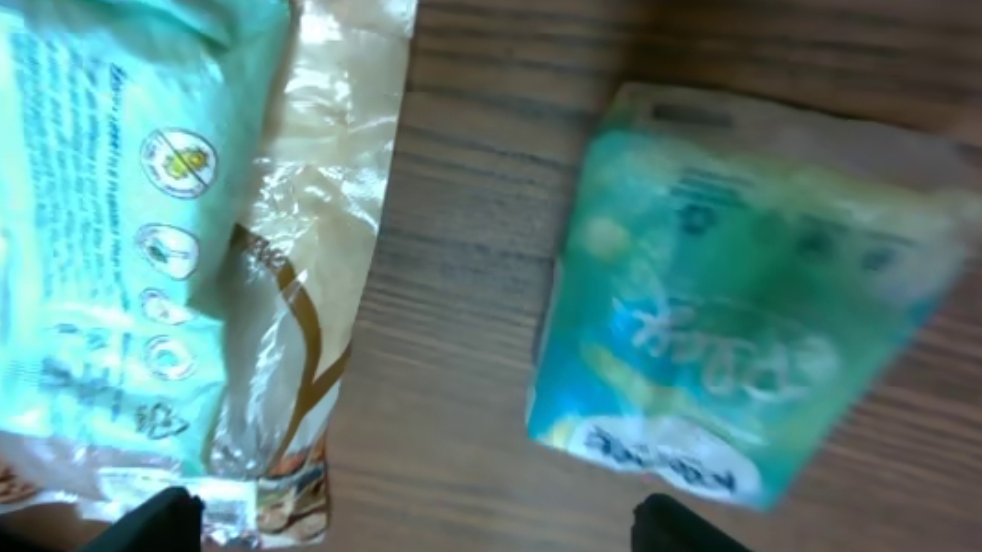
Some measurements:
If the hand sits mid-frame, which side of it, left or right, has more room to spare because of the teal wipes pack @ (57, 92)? Right
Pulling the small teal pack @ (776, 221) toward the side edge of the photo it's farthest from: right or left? Left
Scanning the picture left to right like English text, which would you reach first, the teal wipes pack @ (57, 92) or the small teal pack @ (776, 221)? The teal wipes pack
